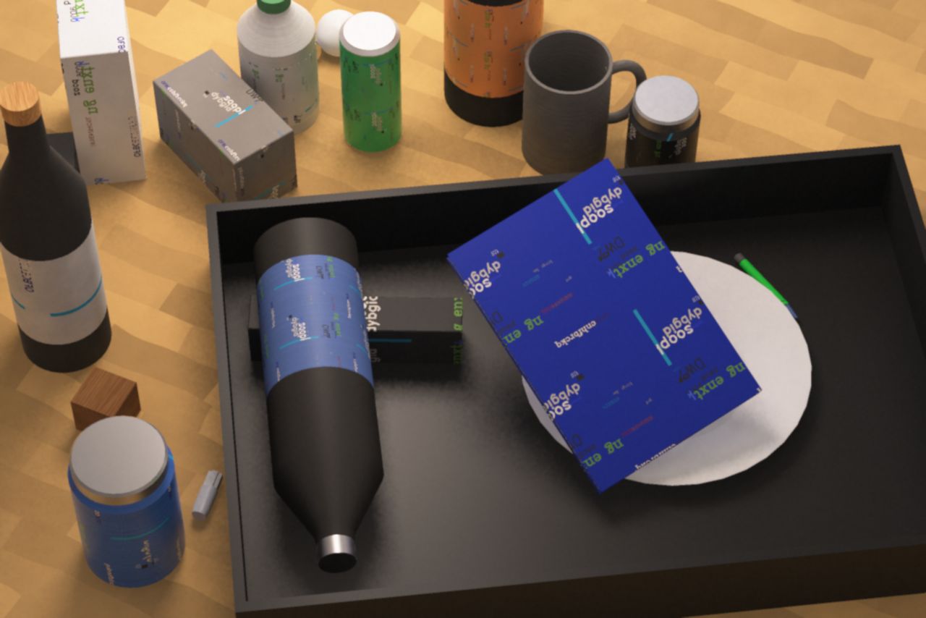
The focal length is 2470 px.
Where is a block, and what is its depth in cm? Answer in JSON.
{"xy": [104, 398], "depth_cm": 200.8}
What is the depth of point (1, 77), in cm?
227.7
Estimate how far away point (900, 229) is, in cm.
212.6
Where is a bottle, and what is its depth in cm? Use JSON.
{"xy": [318, 381], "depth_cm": 195.6}
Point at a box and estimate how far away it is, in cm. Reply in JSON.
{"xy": [225, 131], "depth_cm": 213.5}
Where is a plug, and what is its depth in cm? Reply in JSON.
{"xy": [207, 495], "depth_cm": 198.2}
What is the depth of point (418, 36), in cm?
231.2
